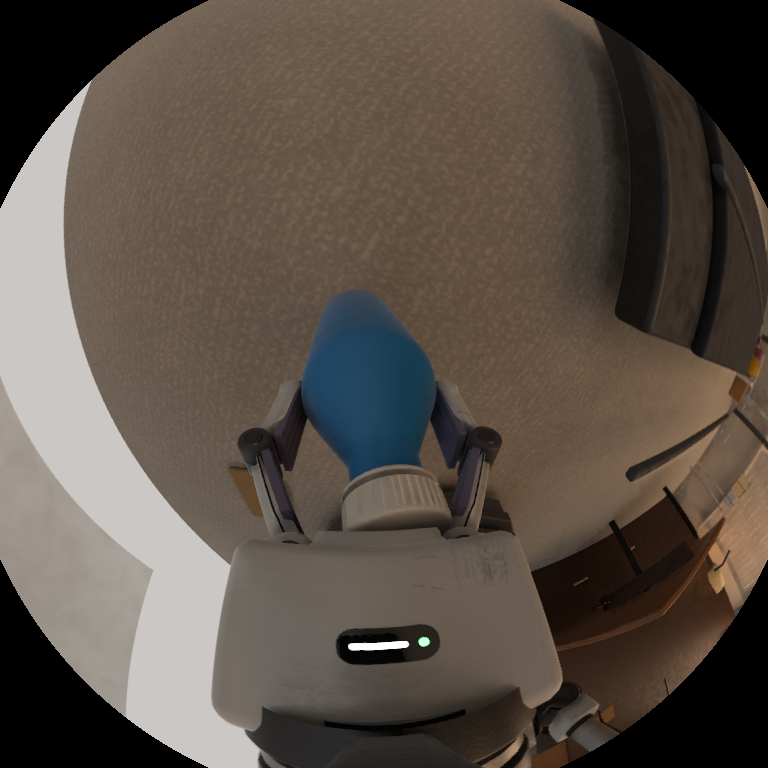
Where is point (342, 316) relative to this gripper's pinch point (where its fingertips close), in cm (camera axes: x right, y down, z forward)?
(-1.6, -5.2, 0.8)

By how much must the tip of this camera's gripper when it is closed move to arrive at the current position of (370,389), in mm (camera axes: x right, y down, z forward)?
(3, -11, -41)

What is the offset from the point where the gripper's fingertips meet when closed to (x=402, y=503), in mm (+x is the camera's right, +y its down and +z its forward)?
(13, 16, -78)

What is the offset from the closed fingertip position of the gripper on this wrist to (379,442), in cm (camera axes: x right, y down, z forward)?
(0.7, 0.6, -5.4)

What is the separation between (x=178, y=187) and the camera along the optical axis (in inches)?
8.05

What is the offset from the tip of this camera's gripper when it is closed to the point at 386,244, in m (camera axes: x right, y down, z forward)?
(0.011, -0.193, 0.160)

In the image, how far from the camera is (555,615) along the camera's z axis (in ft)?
3.328

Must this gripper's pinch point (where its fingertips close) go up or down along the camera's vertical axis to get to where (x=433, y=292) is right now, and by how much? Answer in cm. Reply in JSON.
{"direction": "up", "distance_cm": 14.0}

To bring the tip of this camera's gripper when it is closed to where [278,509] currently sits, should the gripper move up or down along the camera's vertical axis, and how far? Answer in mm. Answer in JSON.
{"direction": "down", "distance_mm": 26}

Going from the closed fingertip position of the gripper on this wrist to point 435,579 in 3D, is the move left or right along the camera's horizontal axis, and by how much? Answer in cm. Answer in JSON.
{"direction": "right", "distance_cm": 1.9}

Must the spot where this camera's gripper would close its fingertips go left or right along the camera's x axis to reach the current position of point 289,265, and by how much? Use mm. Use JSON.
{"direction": "left", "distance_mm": 118}

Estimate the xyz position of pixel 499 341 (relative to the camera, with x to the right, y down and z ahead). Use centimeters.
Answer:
(18.6, -6.8, 37.8)

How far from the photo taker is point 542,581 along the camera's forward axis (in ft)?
4.272

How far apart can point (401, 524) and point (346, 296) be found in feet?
0.597

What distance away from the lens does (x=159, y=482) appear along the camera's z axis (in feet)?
1.736

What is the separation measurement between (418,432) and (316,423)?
0.151 ft

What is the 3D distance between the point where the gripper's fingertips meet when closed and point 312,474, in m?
0.438

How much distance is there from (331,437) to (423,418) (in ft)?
0.124

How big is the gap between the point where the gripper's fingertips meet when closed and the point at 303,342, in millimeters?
258

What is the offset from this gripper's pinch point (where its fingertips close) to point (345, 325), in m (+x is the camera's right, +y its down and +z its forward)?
(-0.011, -0.042, -0.011)
